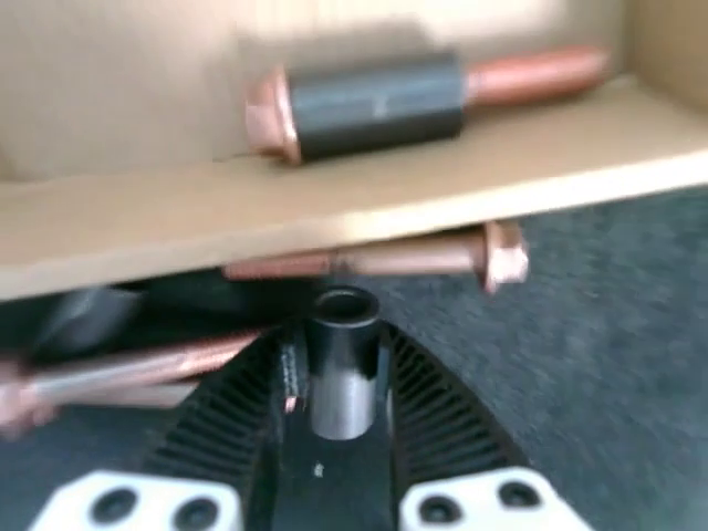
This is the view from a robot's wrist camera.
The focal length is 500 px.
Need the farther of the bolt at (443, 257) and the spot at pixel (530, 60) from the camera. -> That would be the bolt at (443, 257).
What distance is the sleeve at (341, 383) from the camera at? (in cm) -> 12.5 cm, roughly.
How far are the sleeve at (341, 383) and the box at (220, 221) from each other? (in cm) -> Close to 5.4 cm.
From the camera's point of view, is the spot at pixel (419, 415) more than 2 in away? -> Yes.
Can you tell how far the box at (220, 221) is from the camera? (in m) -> Close to 0.092 m.
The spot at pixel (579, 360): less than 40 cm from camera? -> Yes.
